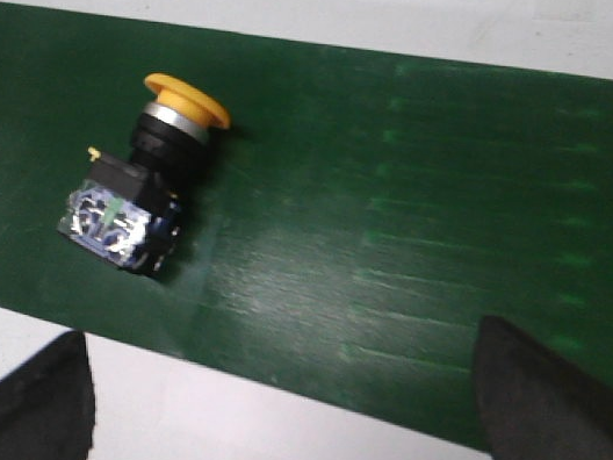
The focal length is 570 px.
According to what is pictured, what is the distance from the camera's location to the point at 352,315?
22.6 centimetres

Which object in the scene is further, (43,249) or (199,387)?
(199,387)

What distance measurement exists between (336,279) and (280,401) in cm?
9.3

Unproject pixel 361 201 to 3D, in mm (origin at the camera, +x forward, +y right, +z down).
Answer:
(237, 23, -12)

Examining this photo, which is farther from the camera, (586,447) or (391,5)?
(391,5)

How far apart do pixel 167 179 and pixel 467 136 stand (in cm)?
12.4

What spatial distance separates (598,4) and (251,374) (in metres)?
0.258

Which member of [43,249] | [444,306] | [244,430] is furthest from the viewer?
[244,430]

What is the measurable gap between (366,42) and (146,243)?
0.170 m

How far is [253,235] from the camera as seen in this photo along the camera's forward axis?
0.787 ft

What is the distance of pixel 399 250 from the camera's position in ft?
0.753

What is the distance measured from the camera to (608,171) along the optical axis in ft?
0.740

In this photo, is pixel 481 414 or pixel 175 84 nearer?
pixel 481 414

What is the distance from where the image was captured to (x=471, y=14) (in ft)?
1.025

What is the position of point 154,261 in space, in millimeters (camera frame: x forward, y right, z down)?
(236, -63, 13)

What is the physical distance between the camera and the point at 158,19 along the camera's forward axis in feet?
1.076

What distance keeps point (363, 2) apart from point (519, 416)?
10.84 inches

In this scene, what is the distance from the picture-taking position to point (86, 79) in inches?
10.70

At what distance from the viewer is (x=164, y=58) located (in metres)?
0.268

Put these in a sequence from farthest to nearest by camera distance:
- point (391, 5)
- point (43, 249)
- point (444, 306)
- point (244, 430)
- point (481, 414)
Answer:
point (391, 5), point (244, 430), point (43, 249), point (444, 306), point (481, 414)

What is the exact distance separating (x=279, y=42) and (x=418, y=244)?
11.3cm

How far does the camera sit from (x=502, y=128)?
9.28 inches

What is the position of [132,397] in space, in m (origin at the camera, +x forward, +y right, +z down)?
(0.301, -0.092, 0.088)
